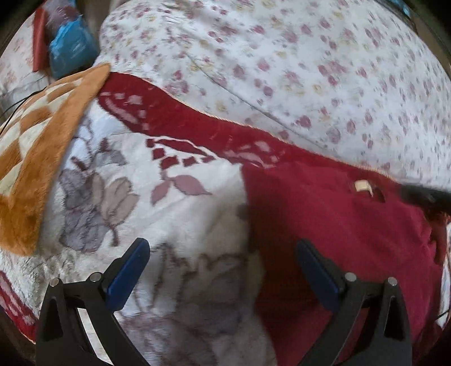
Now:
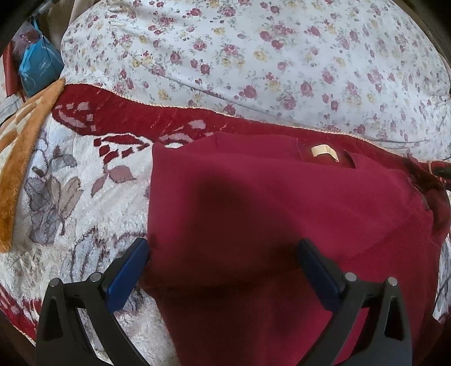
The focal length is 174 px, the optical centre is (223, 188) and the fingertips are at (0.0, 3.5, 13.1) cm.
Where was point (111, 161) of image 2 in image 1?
[171, 168]
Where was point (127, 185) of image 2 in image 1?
[204, 199]
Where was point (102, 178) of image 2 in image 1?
[163, 185]
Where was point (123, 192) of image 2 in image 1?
[200, 206]
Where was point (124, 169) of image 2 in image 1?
[192, 180]
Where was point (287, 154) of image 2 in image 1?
[341, 188]
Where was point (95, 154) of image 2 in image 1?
[147, 155]
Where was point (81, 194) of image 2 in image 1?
[137, 200]
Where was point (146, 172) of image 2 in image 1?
[227, 189]
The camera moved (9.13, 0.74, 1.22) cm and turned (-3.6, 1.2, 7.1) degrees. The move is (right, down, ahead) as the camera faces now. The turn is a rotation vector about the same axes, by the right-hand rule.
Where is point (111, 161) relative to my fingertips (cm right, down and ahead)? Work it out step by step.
Match in image 1: (171, 168)
Lens distortion: too large to triangulate
Depth ≈ 23.2 cm
Right of the camera ≈ -17.7 cm
Down from the camera ≈ -4.4 cm
Offset = (right, down, depth) − fingertips = (-17.7, -4.4, 23.2) − (0.0, 3.5, 13.1) = (-17.7, -7.9, 10.1) cm
Between the fingers? no
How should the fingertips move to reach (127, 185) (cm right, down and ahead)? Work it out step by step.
Match in image 1: (204, 199)
Lens distortion: too large to triangulate
Depth ≈ 19.0 cm
Right of the camera ≈ -11.7 cm
Down from the camera ≈ -0.4 cm
Offset = (right, down, depth) − fingertips = (-11.7, -0.4, 19.0) − (0.0, 3.5, 13.1) = (-11.7, -3.9, 5.9) cm
Between the fingers? no
